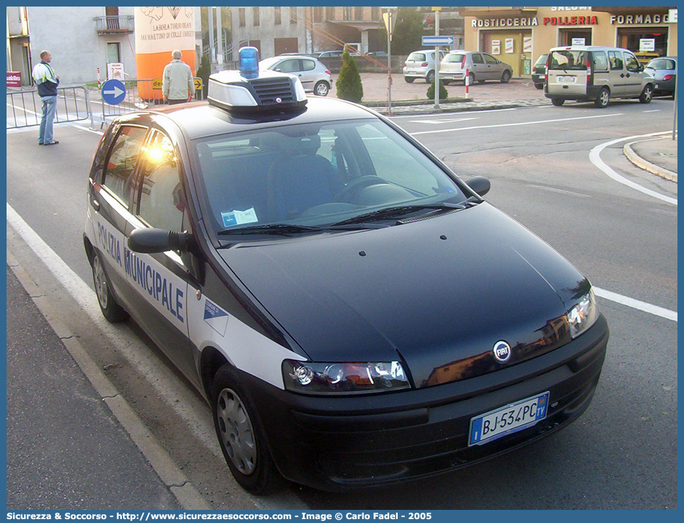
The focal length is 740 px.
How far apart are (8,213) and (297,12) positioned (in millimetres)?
57417

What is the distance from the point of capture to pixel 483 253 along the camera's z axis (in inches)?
138

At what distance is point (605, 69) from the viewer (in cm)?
2414

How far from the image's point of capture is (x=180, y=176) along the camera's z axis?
390cm

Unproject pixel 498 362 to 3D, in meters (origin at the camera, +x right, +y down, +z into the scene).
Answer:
(0.62, 0.40, 2.93)

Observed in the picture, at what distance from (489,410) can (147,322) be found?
7.73ft

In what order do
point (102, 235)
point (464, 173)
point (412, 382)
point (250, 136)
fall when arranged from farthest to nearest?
point (464, 173) > point (102, 235) > point (250, 136) > point (412, 382)

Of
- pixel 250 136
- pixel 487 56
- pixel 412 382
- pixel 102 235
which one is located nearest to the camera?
pixel 412 382

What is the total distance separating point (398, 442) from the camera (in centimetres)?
280

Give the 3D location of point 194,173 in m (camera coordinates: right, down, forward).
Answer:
(-0.77, -0.46, 3.85)

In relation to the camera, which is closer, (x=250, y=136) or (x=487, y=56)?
(x=250, y=136)

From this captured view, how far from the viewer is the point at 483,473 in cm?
339

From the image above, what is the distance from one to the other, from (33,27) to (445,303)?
181ft

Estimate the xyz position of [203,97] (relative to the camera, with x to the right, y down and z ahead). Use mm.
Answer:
(-5185, -6141, 27578)

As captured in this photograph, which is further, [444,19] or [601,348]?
[444,19]

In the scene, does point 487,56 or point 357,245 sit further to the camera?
point 487,56

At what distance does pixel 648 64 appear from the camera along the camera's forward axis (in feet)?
99.6

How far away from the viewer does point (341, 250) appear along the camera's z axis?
11.3ft

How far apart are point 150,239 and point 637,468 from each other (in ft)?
8.28

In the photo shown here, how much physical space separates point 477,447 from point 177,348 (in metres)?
1.71

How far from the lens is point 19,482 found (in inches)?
137

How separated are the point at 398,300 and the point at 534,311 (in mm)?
578

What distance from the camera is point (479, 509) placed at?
10.3 feet
